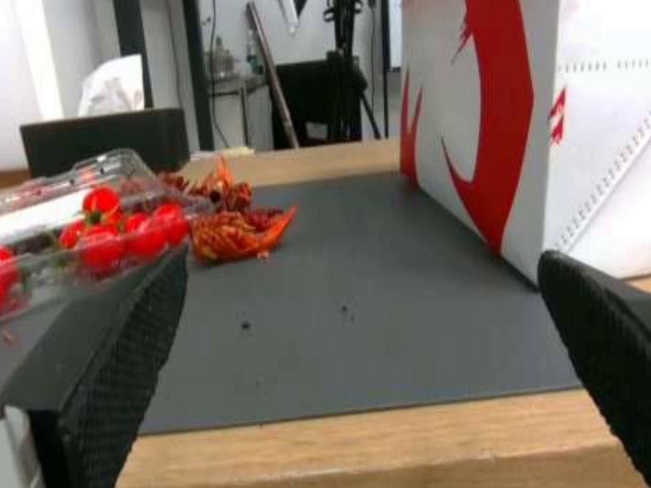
Measured from the camera, the spot at (443, 296) sits behind the spot at (489, 465) by 4.3 inches.
Measured from the camera, the bag @ (583, 78) sits behind the spot at (556, 445) by 2.9 inches.
Measured from the camera, the spot at (430, 243) sits behind the spot at (638, 428) by 10.6 inches.
Measured from the camera, the spot at (19, 282) is 12.6 inches away.
The spot at (586, 99) has a depth from the camera of 9.8 inches.
